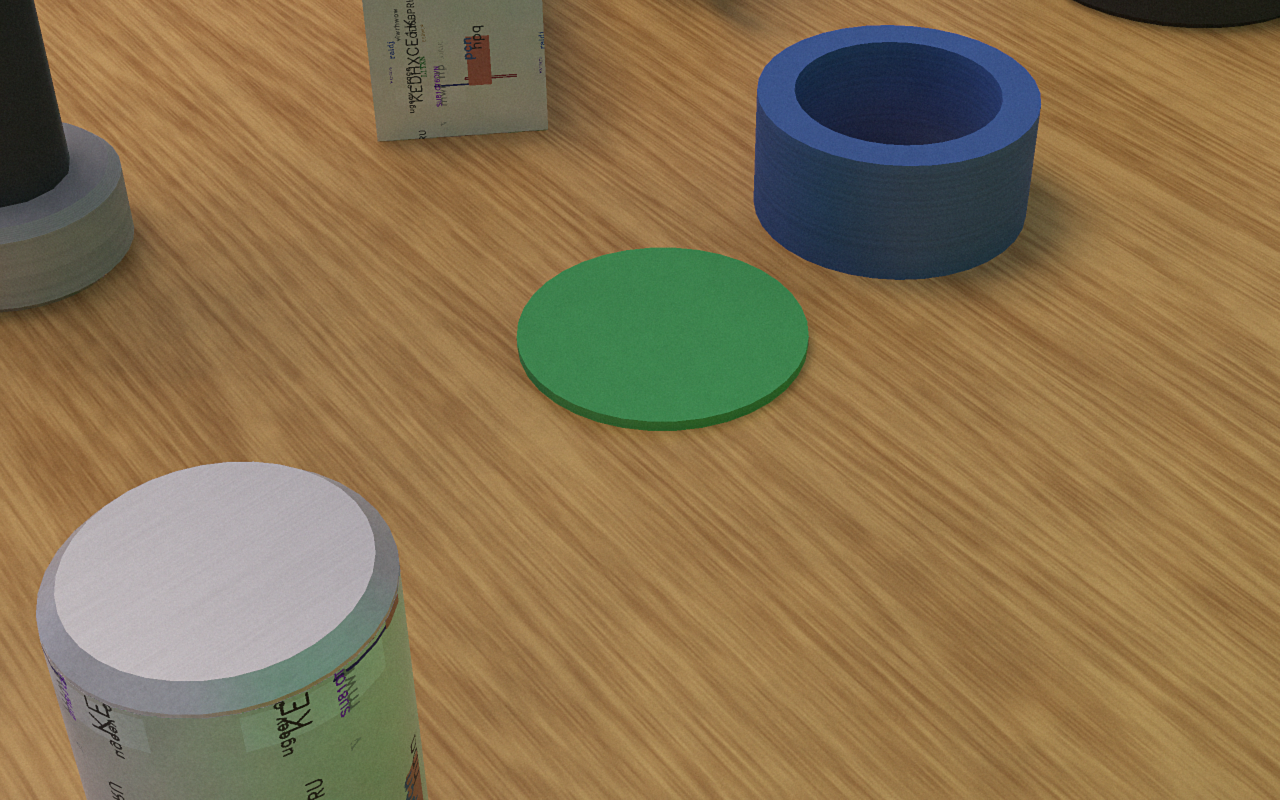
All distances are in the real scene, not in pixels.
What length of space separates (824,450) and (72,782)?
0.824 ft

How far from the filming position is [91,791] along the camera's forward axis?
0.36m

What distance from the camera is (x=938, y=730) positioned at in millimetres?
523

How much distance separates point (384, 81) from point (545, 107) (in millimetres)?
65

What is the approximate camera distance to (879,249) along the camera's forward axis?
0.68 metres

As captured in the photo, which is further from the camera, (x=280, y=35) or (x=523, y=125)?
(x=280, y=35)

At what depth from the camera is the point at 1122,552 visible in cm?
57.7

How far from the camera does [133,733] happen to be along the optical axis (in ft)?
1.09

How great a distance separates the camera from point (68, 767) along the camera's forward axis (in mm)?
516

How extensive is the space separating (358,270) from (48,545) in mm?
166

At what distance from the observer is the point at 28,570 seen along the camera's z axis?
1.890ft

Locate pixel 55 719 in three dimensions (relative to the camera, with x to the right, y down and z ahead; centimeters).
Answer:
(-16.2, 8.9, 52.9)

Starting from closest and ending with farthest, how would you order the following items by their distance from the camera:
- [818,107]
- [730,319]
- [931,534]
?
[931,534], [730,319], [818,107]

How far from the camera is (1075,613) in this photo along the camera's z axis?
0.56m

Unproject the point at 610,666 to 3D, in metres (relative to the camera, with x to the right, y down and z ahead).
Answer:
(-0.008, 0.076, 0.543)

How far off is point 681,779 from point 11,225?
1.042 ft

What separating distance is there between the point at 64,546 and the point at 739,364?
32.4cm

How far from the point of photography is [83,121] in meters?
0.78

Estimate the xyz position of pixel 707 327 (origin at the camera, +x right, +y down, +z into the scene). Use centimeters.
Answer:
(2.3, -2.5, 66.2)

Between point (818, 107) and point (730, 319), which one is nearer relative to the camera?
point (730, 319)

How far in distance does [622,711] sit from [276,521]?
0.19 metres

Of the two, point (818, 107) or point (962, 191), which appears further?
point (818, 107)

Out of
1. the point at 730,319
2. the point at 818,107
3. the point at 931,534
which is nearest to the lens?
the point at 931,534
